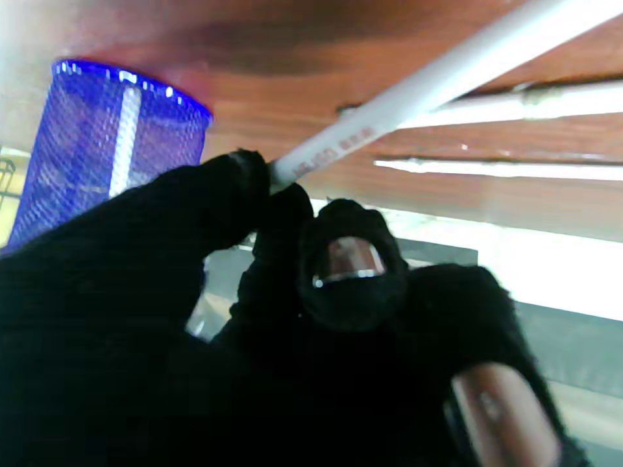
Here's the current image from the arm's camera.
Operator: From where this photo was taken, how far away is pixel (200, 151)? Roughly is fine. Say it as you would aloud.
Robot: twenty centimetres
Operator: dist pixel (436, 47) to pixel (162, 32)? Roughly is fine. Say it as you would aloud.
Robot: nine centimetres
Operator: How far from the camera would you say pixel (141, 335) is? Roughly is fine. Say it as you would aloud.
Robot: six centimetres
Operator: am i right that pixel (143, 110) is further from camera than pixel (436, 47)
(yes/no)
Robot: yes
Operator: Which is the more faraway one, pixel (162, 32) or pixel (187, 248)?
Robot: pixel (162, 32)
